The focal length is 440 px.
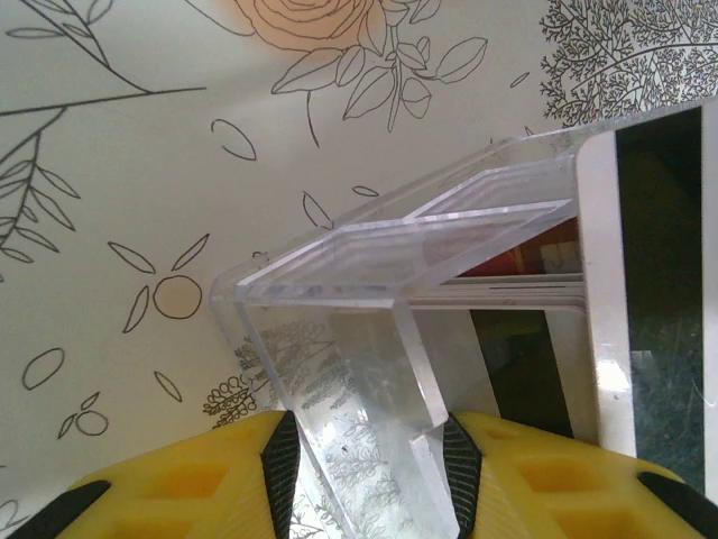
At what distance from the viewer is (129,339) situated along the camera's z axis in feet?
0.278

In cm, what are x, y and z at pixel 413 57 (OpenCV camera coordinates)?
(1.3, -5.3, 10.9)

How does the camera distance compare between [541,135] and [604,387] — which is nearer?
[604,387]

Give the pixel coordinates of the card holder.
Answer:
(371, 291)

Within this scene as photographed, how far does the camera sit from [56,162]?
0.248ft

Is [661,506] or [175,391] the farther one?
[175,391]

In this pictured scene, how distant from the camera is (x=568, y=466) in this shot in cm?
6.8

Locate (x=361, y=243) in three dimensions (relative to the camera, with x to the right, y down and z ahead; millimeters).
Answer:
(0, -6, 96)

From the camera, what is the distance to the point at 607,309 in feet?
0.203

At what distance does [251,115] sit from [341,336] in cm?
5.1

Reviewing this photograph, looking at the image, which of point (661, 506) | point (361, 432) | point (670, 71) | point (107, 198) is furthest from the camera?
point (670, 71)

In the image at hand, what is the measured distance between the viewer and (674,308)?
6.3 centimetres

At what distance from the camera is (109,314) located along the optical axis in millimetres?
82

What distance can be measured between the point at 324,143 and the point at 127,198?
0.140ft

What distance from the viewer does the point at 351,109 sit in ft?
0.335

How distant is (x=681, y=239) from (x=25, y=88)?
105 mm

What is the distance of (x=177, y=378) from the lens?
0.295 feet
